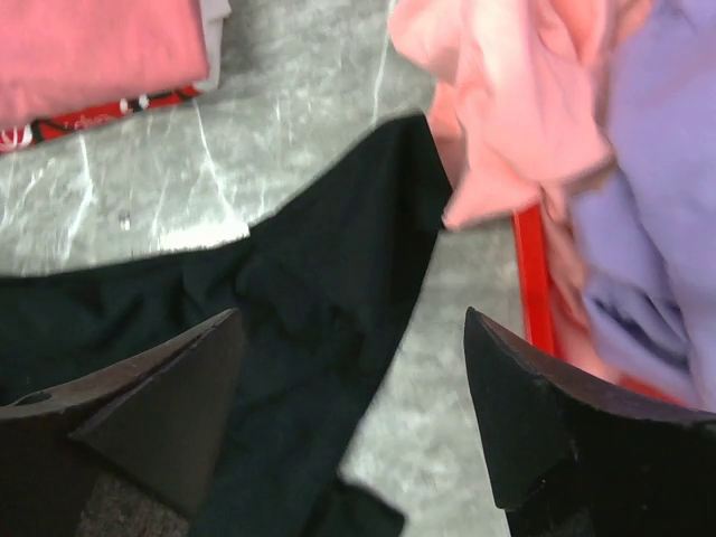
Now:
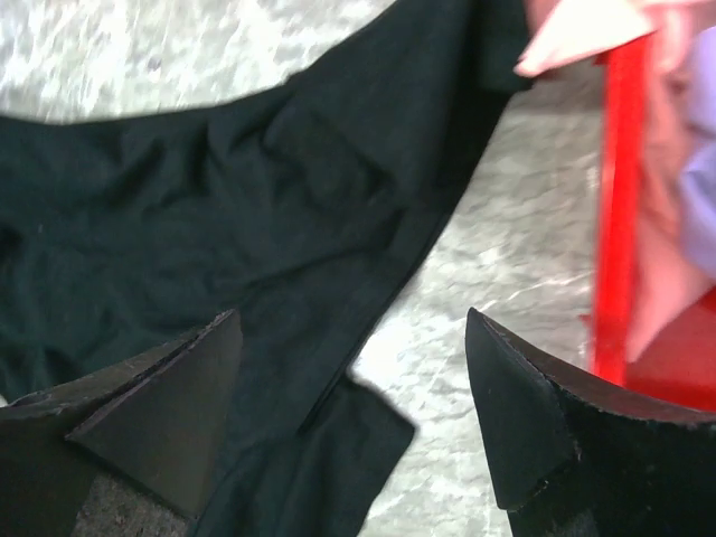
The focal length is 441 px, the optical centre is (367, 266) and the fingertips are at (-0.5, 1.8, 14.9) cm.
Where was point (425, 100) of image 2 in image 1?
[370, 245]
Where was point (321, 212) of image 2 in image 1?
[294, 343]
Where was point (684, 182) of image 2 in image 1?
[585, 300]
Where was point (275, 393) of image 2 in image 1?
[274, 505]
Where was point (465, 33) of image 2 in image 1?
[396, 188]
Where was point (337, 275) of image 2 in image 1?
[316, 392]
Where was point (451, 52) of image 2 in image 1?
[386, 206]
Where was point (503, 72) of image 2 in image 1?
[431, 215]
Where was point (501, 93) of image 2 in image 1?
[432, 233]
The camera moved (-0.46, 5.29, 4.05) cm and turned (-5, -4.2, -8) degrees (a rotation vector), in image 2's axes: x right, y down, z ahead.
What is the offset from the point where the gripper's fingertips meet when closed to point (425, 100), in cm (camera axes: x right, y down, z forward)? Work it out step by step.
Match in image 1: (370, 245)
Lens distortion: small
With the camera's turn undone = (370, 245) rotated by (5, 4.2, 8) degrees = (408, 209)
Parallax in y = 209 - 100 = 109 px
Pixels from centre = 209 - 266 = -57 px
Depth = (focal length · move down - pixels from centre · move ahead) / parallax = (441 · 5.29 - (-57) · 4.05) / 109 = (2332.89 - (-230.85)) / 109 = 2563.74 / 109 = 23.5 cm
Right of the camera = (x - centre x) · depth / focal length = (425 - 367) · 23.5 / 441 = 3.1 cm
Down from the camera = (y - centre y) · depth / focal length = (100 - 266) · 23.5 / 441 = -8.8 cm
From the fingertips = (right, down, depth) - fingertips = (3.1, -8.8, 23.5) - (-0.5, 1.8, 14.9) = (3.6, -10.6, 8.6) cm
Between the fingers? no
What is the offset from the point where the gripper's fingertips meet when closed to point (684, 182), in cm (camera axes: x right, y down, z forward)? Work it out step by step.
Match in image 1: (585, 300)
Lens distortion: small
With the camera's turn undone = (585, 300) rotated by (5, 4.2, 8) degrees = (621, 295)
Parallax in y = 295 - 182 = 113 px
Pixels from centre = 295 - 266 = 29 px
Depth = (focal length · move down - pixels from centre · move ahead) / parallax = (441 · 5.29 - 29 · 4.05) / 113 = (2332.89 - 117.45) / 113 = 2215.44 / 113 = 19.6 cm
Right of the camera ≈ 14.3 cm
Down from the camera ≈ -3.8 cm
From the fingertips = (right, down, depth) - fingertips = (14.3, -3.8, 19.6) - (-0.5, 1.8, 14.9) = (14.8, -5.6, 4.7) cm
Between the fingers? no
